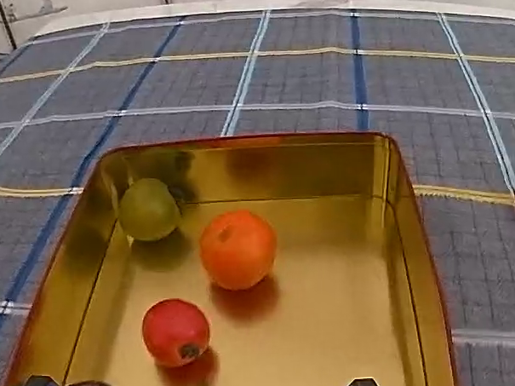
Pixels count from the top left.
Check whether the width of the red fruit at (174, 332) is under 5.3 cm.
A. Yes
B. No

A. Yes

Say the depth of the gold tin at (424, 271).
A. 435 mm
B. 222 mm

B. 222 mm

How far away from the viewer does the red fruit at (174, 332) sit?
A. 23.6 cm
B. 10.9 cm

A. 23.6 cm

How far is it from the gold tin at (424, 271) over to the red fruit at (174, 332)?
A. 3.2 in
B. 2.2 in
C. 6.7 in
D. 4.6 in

D. 4.6 in

